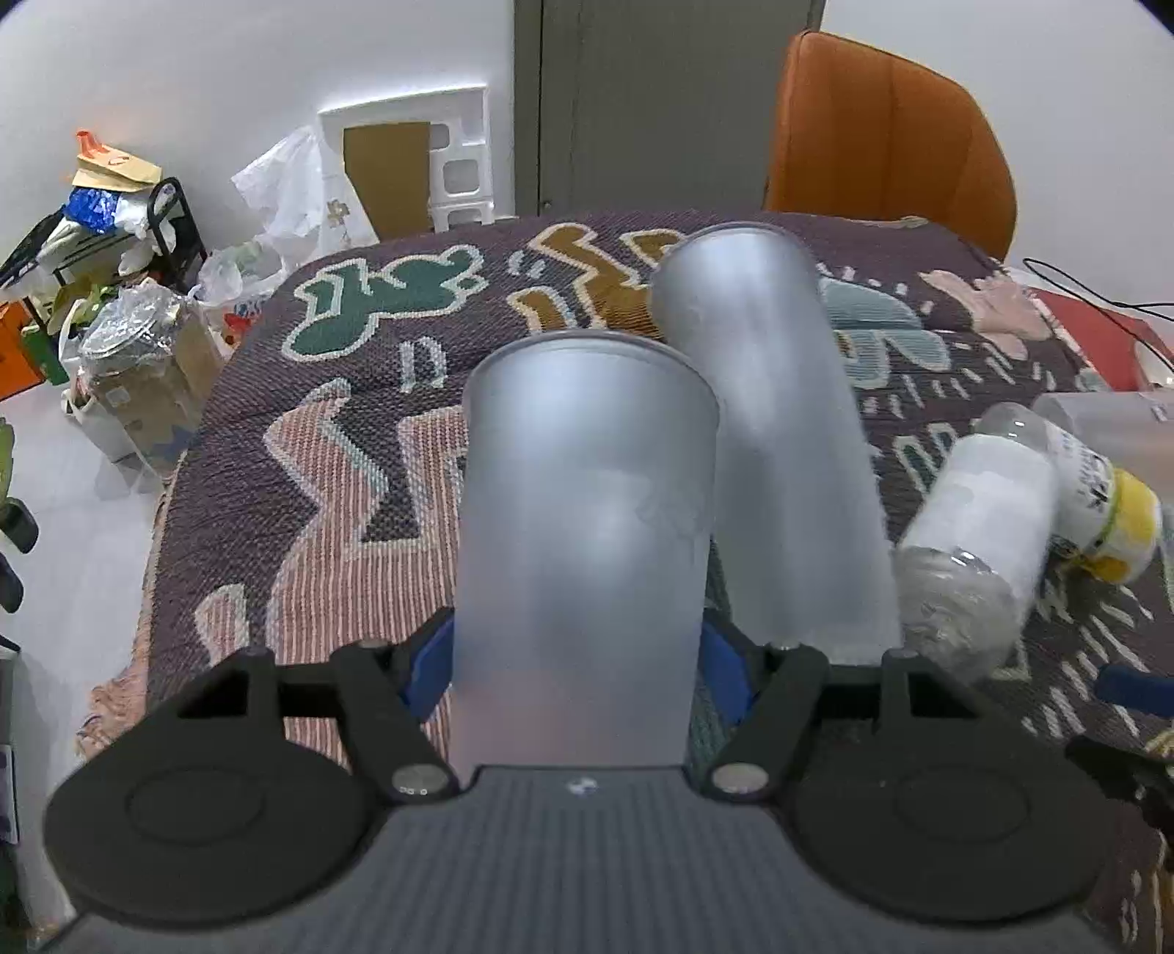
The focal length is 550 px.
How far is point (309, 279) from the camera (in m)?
0.304
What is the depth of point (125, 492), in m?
1.005
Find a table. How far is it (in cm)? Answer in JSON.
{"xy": [243, 514], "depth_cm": 20.7}
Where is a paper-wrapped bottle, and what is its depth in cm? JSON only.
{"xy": [968, 543], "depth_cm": 14.8}
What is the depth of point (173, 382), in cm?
80.4
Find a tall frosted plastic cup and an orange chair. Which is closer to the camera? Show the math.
Tall frosted plastic cup: at (582, 529), depth ≈ 11.6 cm
Orange chair: at (888, 139), depth ≈ 52.7 cm
Compare the depths: 11.6 < 52.7
Answer: tall frosted plastic cup
